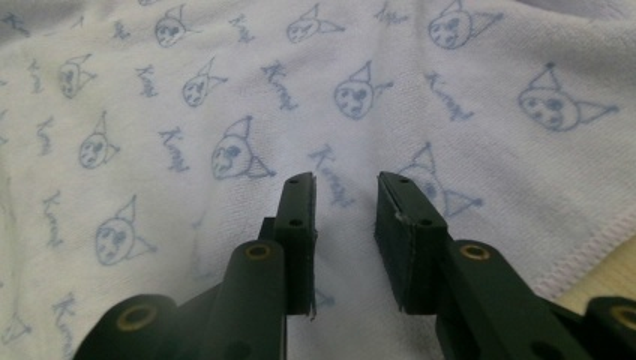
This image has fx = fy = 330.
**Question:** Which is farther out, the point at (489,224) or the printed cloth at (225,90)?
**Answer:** It would be the printed cloth at (225,90).

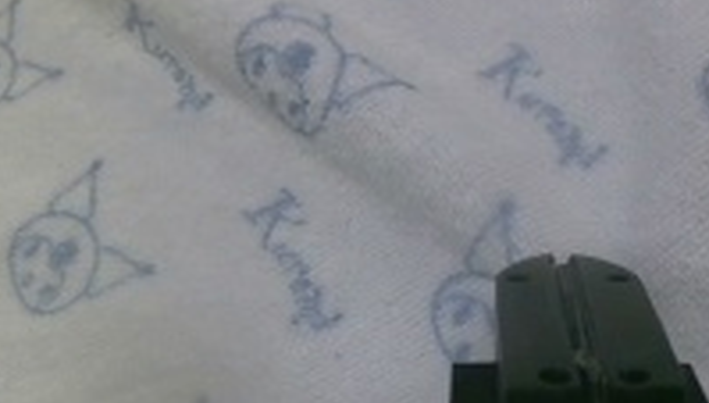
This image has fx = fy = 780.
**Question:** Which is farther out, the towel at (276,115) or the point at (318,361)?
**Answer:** It would be the towel at (276,115).

